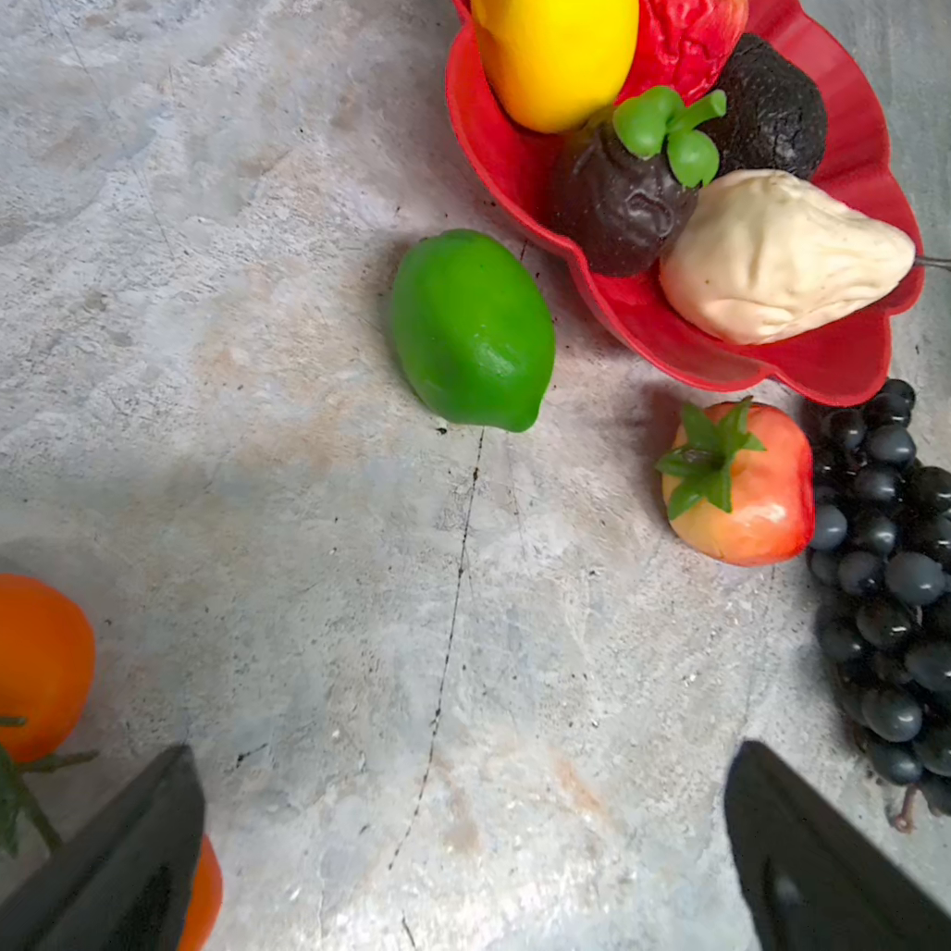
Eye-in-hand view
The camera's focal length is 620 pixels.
To reach the lime near 473,332, does the red flower-shaped fruit bowl near 831,363 need to go left or right, judging by the image?
a: left b: right
a
Is the lime near 473,332 too big across to fit between gripper fingers set to 3 cm?
a: Yes b: No
a
